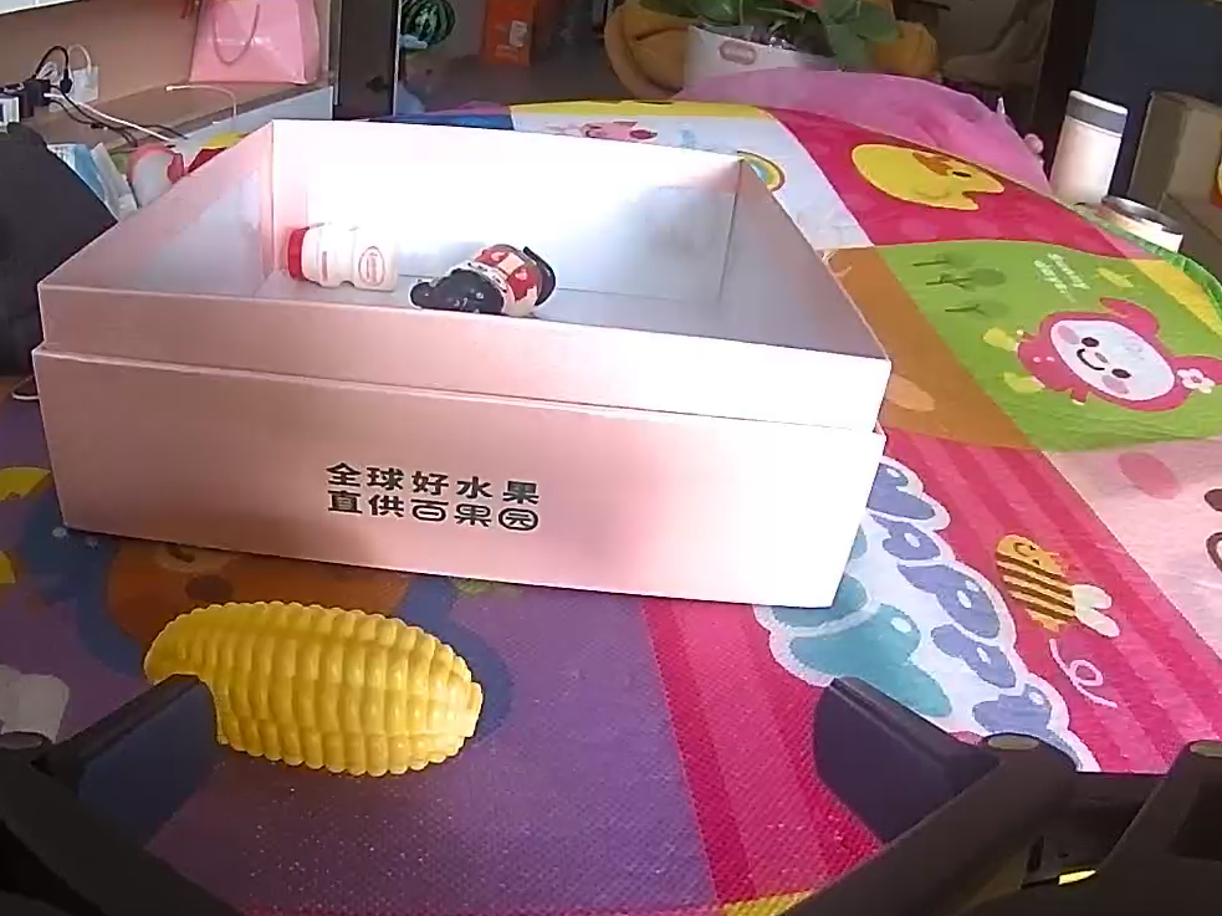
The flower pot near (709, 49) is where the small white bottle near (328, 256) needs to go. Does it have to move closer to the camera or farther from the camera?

farther

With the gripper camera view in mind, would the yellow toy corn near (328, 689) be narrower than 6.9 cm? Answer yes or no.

yes

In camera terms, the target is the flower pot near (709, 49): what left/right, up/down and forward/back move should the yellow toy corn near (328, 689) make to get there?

30.1 cm to the right, 60.6 cm up, 100.5 cm forward

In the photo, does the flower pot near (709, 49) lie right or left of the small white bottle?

right

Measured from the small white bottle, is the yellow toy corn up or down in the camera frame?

down

